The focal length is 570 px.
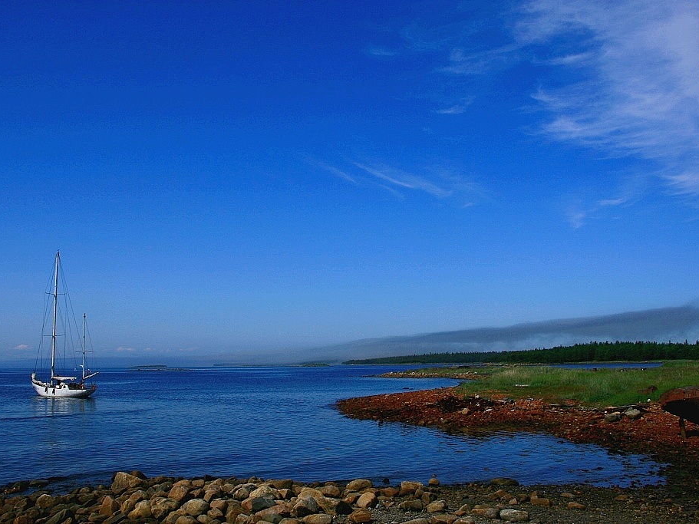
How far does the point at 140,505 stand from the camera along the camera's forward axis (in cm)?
1510

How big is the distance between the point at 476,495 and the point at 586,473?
4.80 m

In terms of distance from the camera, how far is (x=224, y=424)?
1530 inches

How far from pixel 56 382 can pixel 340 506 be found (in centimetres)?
7016

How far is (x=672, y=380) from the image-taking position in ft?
121

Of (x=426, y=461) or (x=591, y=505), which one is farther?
(x=426, y=461)

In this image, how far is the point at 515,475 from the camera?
62.8 ft

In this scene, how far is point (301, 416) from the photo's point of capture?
44.0 m

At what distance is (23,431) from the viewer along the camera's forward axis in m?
37.3

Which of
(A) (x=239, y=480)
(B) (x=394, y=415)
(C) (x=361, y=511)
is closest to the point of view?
(C) (x=361, y=511)

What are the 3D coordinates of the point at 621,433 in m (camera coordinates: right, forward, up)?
(12.15, 25.75, -7.67)

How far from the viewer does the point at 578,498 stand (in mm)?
15360

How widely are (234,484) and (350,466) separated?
18.6 ft

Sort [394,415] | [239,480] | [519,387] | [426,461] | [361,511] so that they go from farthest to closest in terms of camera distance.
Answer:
[519,387], [394,415], [426,461], [239,480], [361,511]

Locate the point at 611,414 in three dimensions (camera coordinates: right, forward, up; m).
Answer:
(13.19, 29.00, -7.72)

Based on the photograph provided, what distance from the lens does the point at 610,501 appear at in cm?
1486

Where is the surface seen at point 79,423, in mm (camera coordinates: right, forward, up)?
(-20437, 42839, -12219)

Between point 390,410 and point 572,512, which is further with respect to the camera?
point 390,410

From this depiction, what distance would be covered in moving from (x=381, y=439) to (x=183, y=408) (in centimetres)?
3071

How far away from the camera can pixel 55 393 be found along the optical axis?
70.8m

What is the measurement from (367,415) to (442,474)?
2146cm

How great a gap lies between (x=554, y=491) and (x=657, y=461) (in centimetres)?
625
